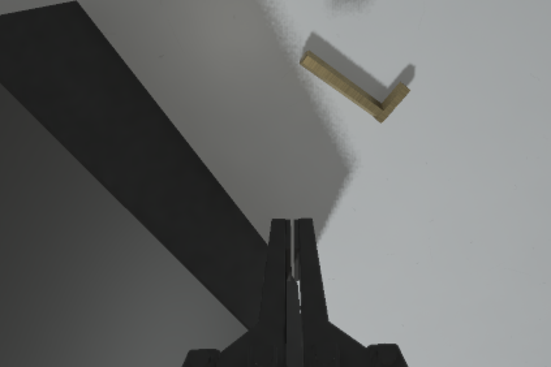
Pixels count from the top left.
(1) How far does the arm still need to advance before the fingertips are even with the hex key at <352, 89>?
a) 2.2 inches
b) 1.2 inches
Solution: a)
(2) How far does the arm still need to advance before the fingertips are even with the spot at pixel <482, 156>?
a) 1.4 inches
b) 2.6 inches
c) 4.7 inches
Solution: b)
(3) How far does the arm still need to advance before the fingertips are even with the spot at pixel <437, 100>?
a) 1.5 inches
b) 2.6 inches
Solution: b)
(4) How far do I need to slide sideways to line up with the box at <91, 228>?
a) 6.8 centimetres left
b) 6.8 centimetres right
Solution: a)
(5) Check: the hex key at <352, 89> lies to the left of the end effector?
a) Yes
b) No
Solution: b)
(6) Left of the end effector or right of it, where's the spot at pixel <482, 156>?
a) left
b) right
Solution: b)
